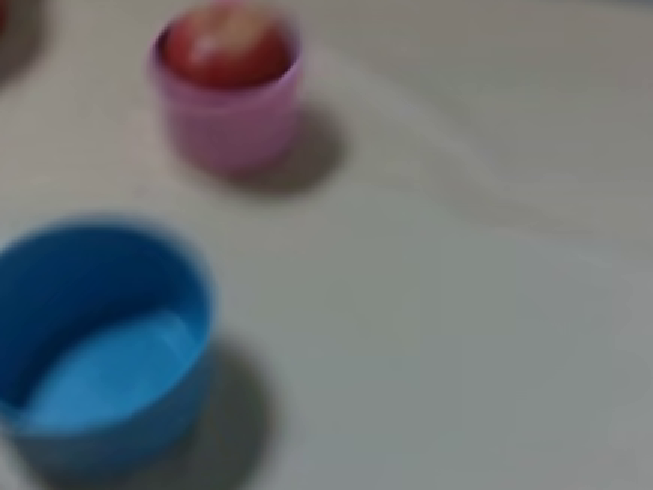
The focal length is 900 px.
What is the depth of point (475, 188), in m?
0.51
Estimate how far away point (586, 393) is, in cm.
42.4
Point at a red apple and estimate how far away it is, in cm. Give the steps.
Position in the image: (225, 44)
Edges: (160, 57), (286, 34)
Apparent size = sqrt((286 - 160)^2 + (57 - 34)^2) = 128 px
Physical size: about 7.0 cm
Depth = focal length * physical size / apparent size = 900 * 7.0 / 128 = 49.2 cm
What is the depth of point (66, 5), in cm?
62.9
